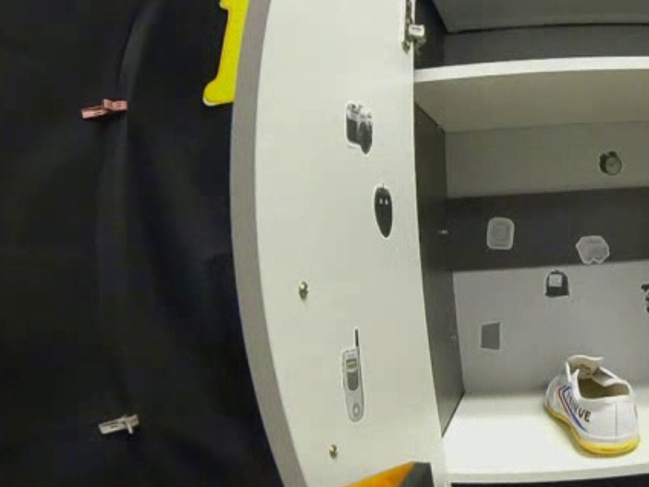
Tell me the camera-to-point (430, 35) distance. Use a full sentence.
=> The estimated depth of point (430, 35) from the camera is 57.0 cm.
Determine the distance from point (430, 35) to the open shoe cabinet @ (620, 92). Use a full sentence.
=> The Euclidean distance from point (430, 35) to the open shoe cabinet @ (620, 92) measures 25.6 cm.
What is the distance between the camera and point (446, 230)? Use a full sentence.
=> The z-distance from the camera to point (446, 230) is 67.5 cm.
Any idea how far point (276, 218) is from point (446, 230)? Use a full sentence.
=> Taking depth into account, point (276, 218) and point (446, 230) are 48.2 cm apart.
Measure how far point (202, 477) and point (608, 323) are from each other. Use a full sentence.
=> From point (202, 477) to point (608, 323) it is 92.3 cm.
